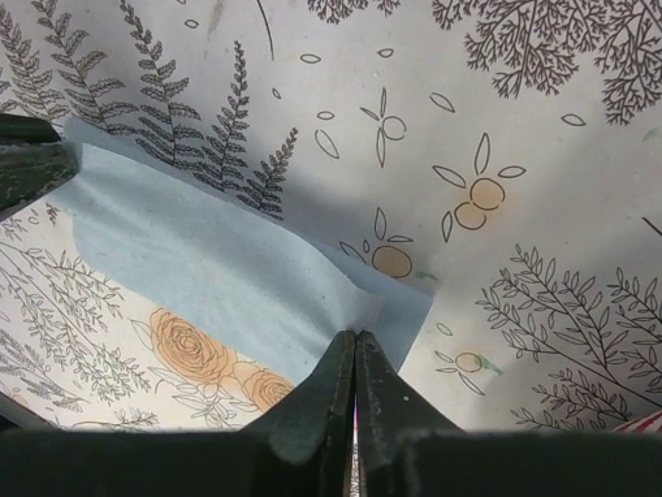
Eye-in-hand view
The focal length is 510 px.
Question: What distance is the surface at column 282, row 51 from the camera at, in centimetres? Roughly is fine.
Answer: 14

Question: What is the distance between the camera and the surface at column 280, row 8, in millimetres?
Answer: 140

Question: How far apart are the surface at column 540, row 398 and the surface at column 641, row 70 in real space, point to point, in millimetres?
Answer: 102

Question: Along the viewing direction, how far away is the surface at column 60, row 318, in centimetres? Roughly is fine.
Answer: 23

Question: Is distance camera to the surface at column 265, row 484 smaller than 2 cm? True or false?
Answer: false

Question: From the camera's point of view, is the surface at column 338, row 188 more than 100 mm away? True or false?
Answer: true

